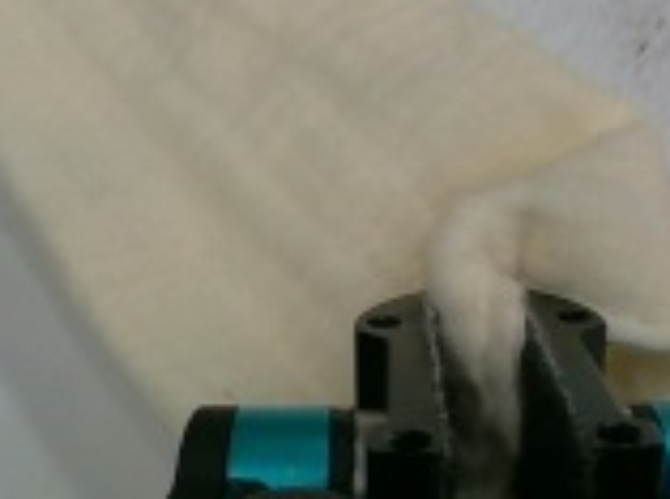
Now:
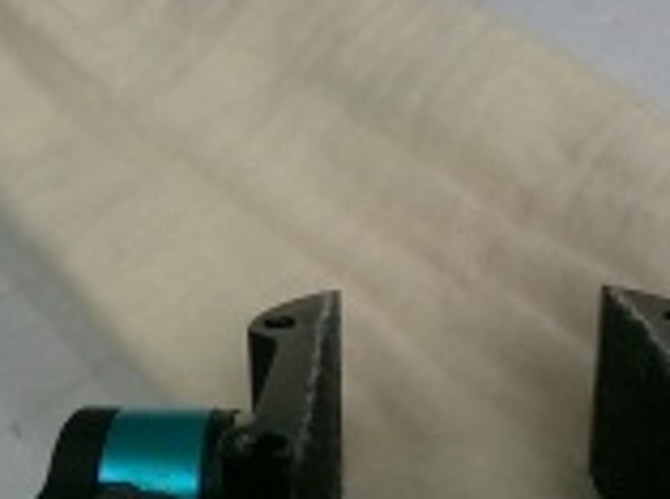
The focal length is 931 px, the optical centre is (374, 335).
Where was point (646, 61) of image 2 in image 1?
out of view
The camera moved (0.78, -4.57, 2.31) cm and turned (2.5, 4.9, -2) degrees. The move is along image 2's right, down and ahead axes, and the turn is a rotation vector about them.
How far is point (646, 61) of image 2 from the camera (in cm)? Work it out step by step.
Match in image 1: out of view, so can't triangulate
Estimated depth ≈ 14.6 cm
